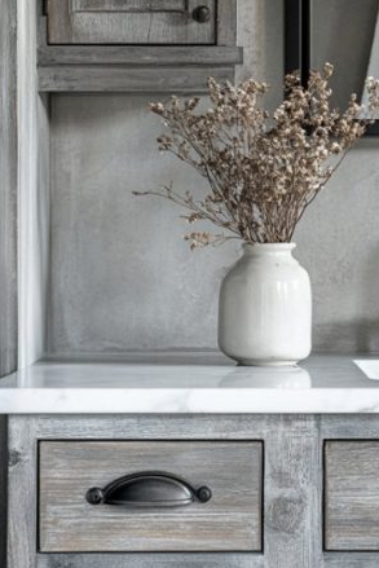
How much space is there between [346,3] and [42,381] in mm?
884

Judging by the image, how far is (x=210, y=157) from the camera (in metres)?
1.92

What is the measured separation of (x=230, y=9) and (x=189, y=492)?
0.76m

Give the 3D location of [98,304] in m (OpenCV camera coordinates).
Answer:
(-0.16, 0.04, 2.21)

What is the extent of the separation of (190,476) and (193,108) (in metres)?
0.59

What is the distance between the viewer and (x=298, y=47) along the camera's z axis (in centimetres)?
213

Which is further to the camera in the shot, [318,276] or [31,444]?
[318,276]

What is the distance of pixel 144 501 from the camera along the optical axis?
1.60m

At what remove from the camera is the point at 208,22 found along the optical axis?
194 centimetres

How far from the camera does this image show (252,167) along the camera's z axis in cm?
183

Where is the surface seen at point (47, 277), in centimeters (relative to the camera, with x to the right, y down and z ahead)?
(-25, -1, 218)

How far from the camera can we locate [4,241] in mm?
1770

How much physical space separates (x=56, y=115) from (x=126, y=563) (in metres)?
0.88

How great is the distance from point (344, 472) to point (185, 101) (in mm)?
745

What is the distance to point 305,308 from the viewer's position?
74.2 inches

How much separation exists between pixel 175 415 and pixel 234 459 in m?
0.09

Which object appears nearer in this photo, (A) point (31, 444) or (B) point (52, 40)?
(A) point (31, 444)

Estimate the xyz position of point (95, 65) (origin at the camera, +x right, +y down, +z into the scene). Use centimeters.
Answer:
(-15, -34, 195)

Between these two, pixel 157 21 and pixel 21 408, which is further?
pixel 157 21

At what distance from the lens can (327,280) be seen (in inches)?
86.3

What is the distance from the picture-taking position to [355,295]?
7.19 feet
